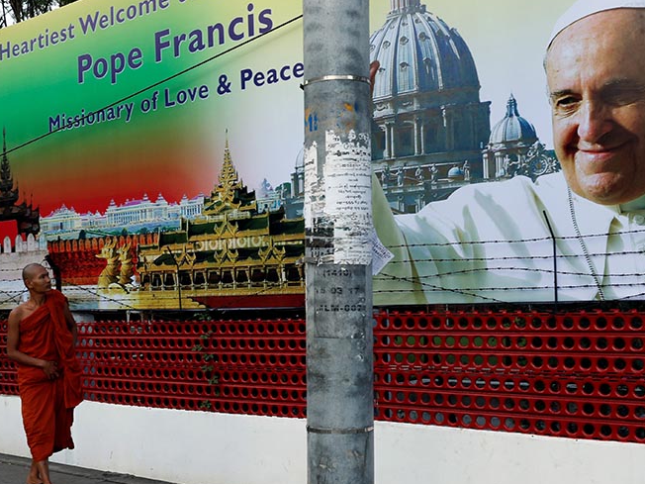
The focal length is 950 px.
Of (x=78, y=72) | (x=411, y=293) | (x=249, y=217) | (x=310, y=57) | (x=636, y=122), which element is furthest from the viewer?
(x=78, y=72)

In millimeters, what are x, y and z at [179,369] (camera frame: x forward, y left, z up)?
(8194, 1236, -1103)

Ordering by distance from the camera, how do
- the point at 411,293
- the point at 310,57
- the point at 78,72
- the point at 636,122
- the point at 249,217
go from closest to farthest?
the point at 310,57 → the point at 636,122 → the point at 411,293 → the point at 249,217 → the point at 78,72

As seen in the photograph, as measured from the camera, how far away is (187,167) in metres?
9.03

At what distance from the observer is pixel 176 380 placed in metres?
8.22

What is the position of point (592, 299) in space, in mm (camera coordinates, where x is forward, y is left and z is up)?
(6057, -1720, -366)

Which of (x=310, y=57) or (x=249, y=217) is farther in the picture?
(x=249, y=217)

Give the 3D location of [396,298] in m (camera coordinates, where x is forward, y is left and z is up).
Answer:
(7.10, -0.55, -0.42)

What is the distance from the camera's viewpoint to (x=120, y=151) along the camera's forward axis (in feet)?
31.9

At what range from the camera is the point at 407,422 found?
666 cm

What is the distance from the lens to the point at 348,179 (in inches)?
162

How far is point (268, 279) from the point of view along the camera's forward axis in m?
8.38

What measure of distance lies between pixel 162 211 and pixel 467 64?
379 cm

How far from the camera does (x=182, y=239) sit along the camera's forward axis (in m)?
9.11

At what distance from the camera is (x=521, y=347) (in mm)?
6037

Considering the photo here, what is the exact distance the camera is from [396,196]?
712cm

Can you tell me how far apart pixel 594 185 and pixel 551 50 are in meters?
0.94

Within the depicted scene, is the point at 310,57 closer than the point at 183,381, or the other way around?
the point at 310,57

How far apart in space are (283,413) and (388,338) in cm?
117

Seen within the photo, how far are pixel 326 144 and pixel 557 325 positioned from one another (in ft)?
8.15

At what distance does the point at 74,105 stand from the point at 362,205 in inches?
264

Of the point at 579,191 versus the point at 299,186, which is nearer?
the point at 579,191

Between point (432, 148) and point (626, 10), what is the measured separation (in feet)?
5.51
